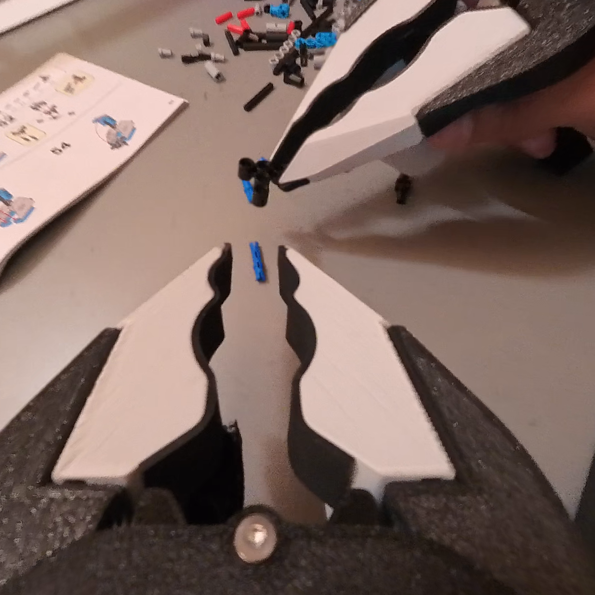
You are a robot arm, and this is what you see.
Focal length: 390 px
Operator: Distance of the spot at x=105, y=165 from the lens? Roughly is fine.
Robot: 23 cm
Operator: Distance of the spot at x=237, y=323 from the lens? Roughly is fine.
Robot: 19 cm
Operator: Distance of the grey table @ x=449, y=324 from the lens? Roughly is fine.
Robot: 20 cm
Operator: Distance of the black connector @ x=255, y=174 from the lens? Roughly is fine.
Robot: 18 cm
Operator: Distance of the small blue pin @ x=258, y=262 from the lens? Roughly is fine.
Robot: 21 cm
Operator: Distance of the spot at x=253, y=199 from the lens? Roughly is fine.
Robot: 17 cm
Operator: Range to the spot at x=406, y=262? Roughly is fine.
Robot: 21 cm
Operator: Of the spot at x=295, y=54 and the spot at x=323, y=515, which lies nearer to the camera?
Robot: The spot at x=323, y=515
